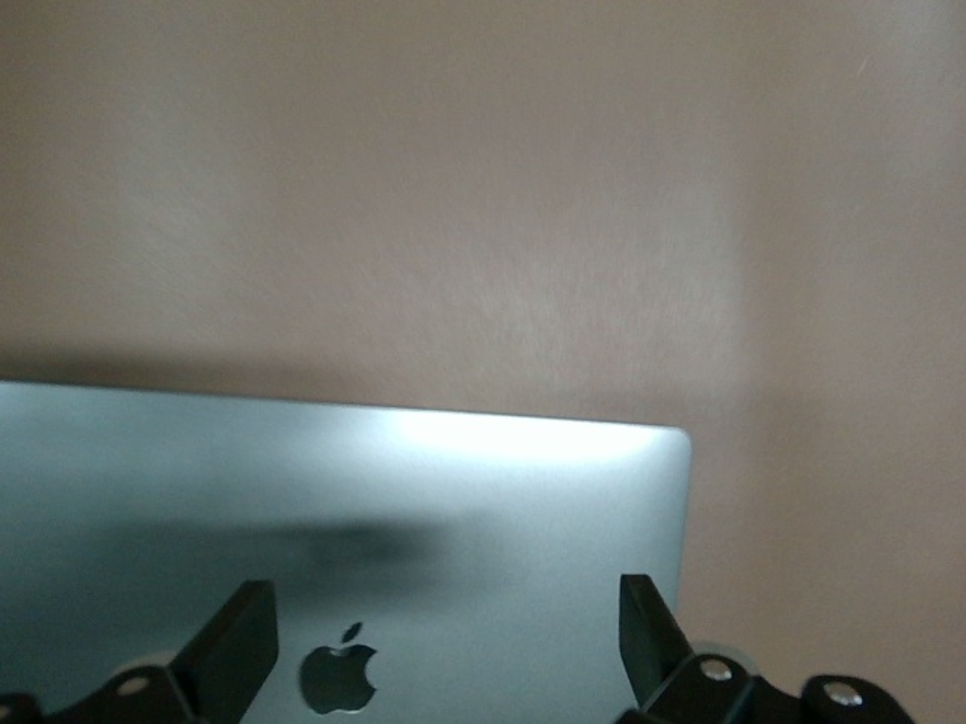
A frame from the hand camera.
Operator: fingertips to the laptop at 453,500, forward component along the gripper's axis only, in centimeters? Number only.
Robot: 8.1
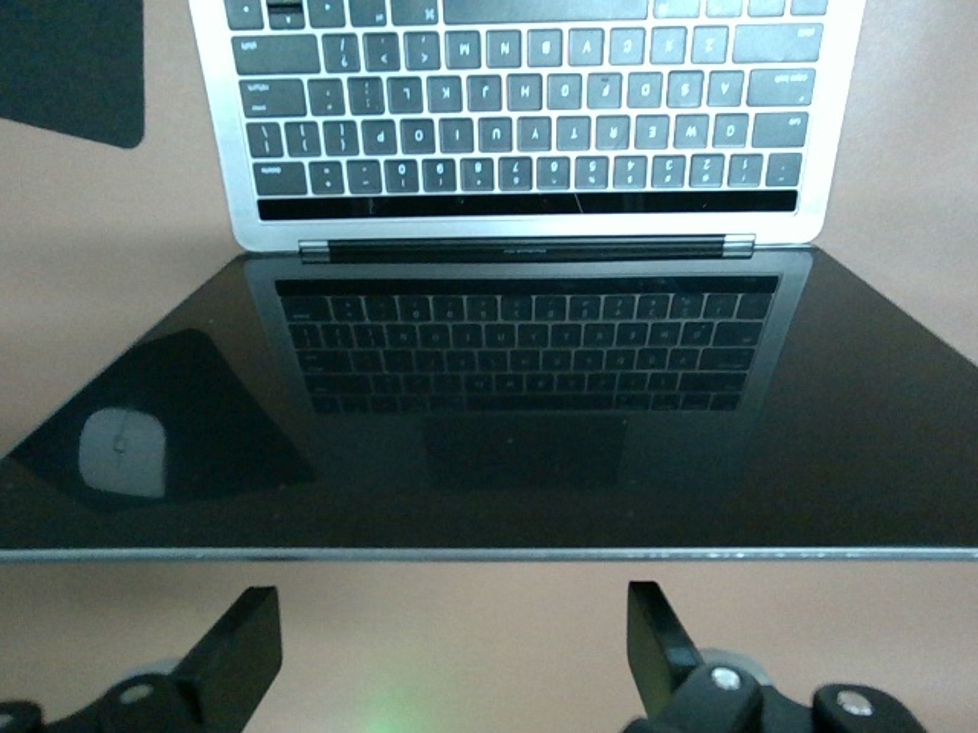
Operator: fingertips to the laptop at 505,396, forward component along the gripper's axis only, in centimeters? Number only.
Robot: 3.6
